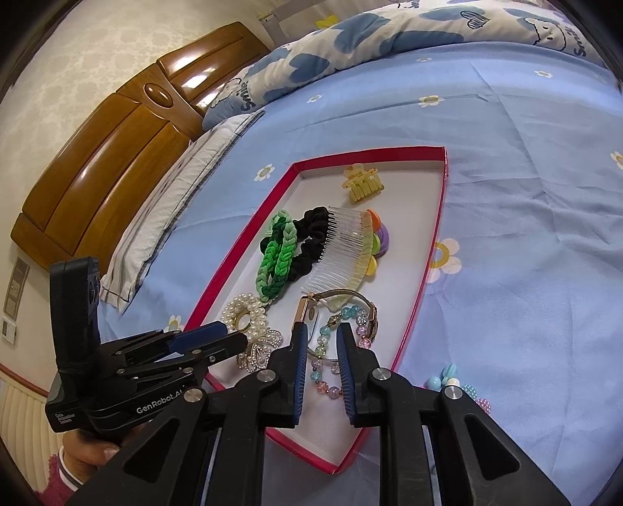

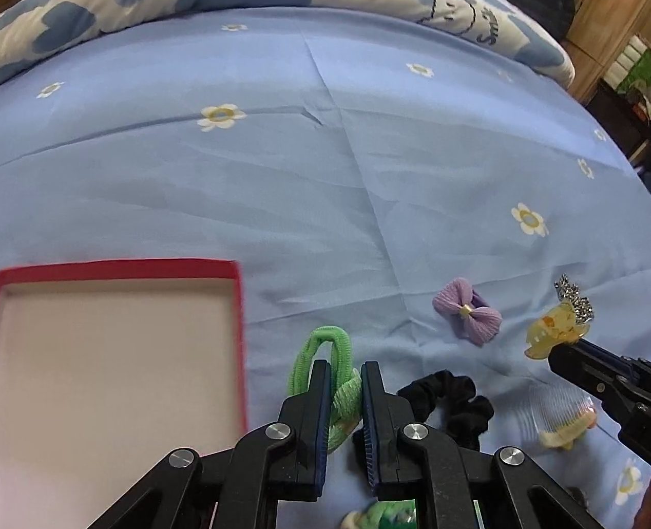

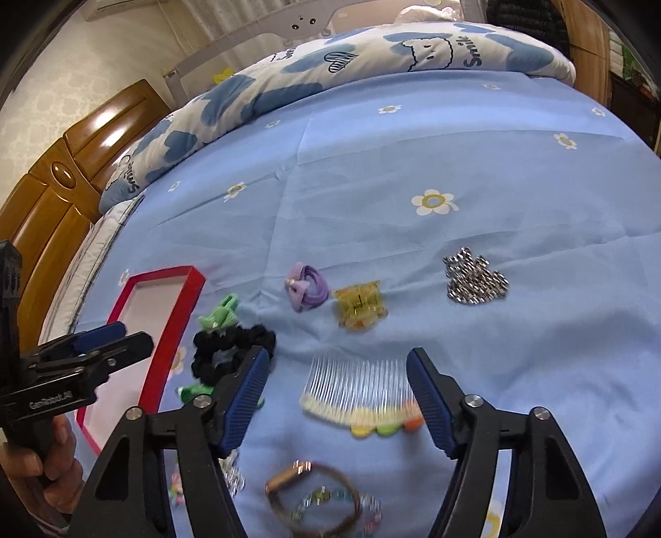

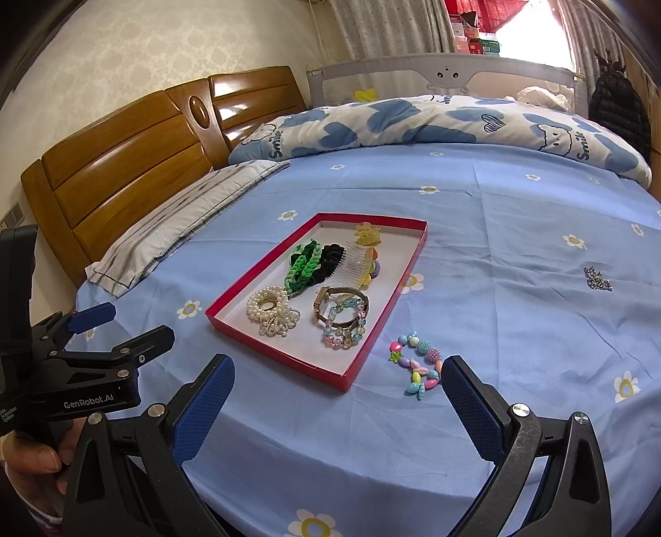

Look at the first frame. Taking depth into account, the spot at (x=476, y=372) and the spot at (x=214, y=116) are 1064 mm apart.
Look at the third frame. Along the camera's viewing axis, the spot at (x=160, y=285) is 329 mm out.
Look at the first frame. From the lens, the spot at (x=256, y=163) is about 454 mm away.
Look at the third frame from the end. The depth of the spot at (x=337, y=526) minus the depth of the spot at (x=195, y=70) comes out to -200 mm.
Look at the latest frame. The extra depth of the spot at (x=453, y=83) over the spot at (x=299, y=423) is 853 mm.
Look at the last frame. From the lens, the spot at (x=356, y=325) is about 270 mm away.
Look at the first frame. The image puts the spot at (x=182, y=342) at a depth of 179 mm.
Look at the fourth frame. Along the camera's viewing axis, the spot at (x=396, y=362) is 231 mm out.
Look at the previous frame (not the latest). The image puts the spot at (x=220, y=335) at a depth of 212 mm.
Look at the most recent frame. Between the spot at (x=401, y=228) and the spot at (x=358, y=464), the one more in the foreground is the spot at (x=358, y=464).
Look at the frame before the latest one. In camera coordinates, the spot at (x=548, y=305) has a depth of 147 mm.
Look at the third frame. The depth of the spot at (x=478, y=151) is 271 mm.
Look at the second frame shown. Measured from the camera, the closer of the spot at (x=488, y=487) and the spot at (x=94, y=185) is the spot at (x=488, y=487).
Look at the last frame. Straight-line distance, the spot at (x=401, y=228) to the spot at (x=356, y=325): 210 mm.
